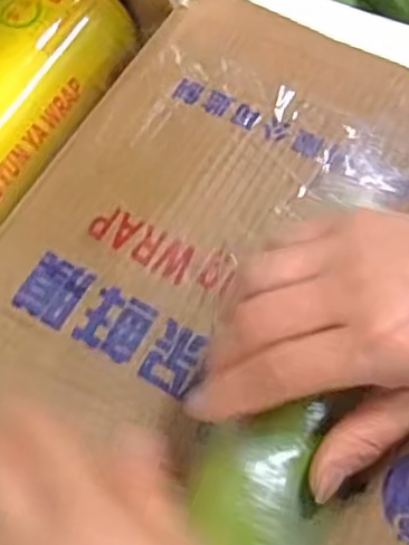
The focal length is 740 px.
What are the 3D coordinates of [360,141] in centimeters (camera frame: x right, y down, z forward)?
(9.0, -7.5, 41.5)

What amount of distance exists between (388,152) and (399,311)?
0.518 feet

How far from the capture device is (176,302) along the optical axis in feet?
1.293

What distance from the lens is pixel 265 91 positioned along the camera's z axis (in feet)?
1.420

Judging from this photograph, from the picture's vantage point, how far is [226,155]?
0.420 meters

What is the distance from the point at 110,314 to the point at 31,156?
0.145 meters

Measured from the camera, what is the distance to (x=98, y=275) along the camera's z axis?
0.401 meters

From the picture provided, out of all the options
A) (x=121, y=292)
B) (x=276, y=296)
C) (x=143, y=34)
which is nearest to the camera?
(x=276, y=296)

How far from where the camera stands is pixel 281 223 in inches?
15.75

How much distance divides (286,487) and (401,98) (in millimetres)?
236

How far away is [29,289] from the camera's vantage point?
40.2 centimetres

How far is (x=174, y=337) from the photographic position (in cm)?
38.8

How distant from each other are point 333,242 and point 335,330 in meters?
0.038

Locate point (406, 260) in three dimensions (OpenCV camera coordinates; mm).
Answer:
(80, -5, 294)

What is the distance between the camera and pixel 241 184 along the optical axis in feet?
1.352

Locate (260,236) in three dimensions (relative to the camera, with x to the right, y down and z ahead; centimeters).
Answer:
(3.0, -2.0, 39.7)

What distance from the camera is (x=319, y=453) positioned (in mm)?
296

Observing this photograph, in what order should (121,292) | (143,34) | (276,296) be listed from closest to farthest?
(276,296), (121,292), (143,34)

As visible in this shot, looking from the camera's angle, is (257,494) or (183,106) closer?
(257,494)

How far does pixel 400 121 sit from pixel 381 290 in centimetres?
16.9

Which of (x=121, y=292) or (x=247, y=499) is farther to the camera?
(x=121, y=292)

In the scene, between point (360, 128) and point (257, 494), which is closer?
point (257, 494)
